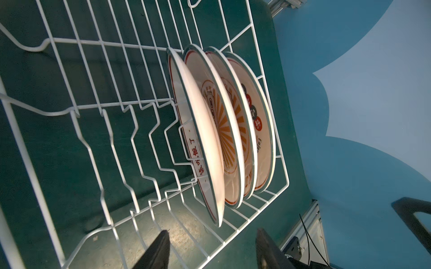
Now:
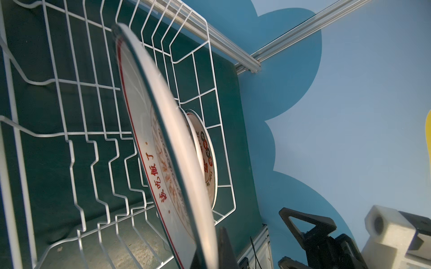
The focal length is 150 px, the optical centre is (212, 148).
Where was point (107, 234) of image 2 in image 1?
[143, 220]
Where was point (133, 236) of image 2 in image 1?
[170, 221]
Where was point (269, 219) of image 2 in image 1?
[319, 194]
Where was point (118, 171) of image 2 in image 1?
[143, 149]
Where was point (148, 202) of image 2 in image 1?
[182, 183]
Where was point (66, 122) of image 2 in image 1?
[73, 93]
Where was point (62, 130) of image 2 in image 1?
[71, 104]
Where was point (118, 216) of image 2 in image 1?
[151, 201]
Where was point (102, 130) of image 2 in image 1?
[117, 100]
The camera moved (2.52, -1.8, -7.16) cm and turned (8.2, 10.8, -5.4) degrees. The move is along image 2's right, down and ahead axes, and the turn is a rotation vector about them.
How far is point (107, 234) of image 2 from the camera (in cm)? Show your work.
In image 1: (143, 220)
Lens distortion: small, but non-square pixels can throw off triangulation
Estimated depth ≈ 26.5 cm
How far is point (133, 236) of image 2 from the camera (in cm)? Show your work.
In image 1: (170, 221)
Lens distortion: small, but non-square pixels can throw off triangulation
Estimated depth ≈ 29.5 cm
